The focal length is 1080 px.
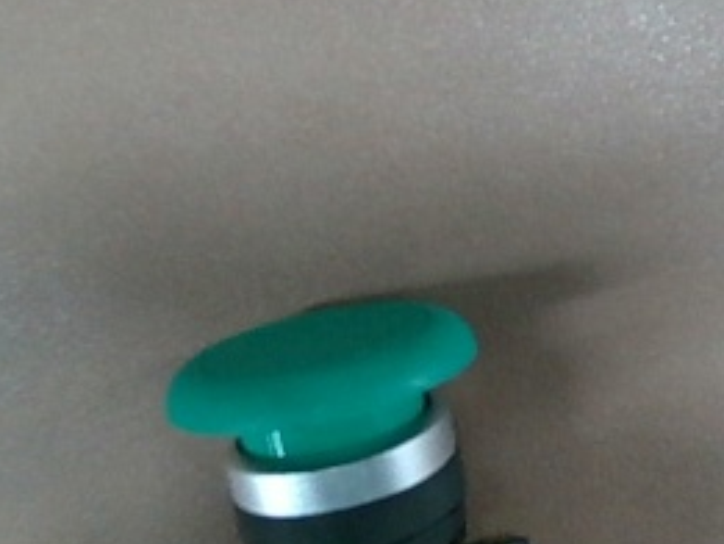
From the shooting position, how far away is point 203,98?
15.2cm

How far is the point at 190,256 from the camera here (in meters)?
0.156

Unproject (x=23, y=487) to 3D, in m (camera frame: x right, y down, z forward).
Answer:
(-0.048, 0.031, 0.166)

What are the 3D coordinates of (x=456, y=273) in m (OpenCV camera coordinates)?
(0.013, 0.000, 0.150)

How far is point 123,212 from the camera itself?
0.515 feet

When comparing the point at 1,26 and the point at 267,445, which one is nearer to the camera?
the point at 267,445

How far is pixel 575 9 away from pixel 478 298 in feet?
0.137

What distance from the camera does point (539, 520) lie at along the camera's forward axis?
6.04 inches

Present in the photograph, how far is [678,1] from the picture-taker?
0.140 metres

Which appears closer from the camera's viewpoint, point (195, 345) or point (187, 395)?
point (187, 395)

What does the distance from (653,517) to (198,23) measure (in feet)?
0.308

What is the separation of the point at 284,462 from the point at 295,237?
34mm

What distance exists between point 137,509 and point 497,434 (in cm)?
5.4

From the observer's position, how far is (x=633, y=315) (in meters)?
0.147

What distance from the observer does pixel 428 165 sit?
149 millimetres

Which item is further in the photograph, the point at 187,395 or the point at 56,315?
the point at 56,315

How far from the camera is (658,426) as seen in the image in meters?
0.149

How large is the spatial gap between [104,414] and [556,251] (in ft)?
0.225

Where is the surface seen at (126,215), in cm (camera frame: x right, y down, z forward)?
(-3.2, -0.8, 15.7)

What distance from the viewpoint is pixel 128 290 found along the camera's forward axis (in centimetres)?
15.8

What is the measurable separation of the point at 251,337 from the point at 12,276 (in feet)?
0.121
